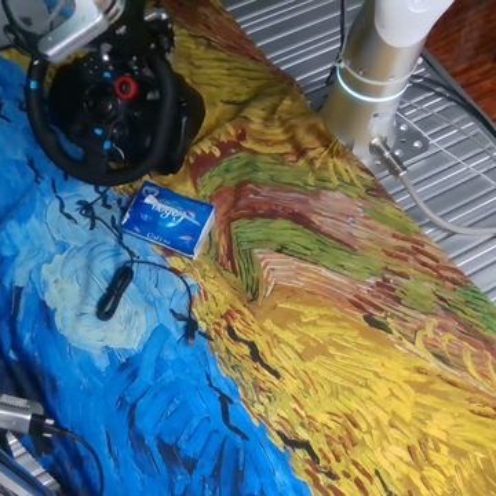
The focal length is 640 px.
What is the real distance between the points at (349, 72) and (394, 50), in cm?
9.8
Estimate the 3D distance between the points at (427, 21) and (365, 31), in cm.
9.2
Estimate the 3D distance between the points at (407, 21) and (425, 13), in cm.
2.6
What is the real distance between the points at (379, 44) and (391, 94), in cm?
11.9
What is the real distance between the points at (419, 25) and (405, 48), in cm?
4.9
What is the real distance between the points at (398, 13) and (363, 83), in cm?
16.0
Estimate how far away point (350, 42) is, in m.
1.021
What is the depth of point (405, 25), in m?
0.925
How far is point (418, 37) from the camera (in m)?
0.957
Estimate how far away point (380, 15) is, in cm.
91.6
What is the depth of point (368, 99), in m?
1.073
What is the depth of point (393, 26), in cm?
92.8
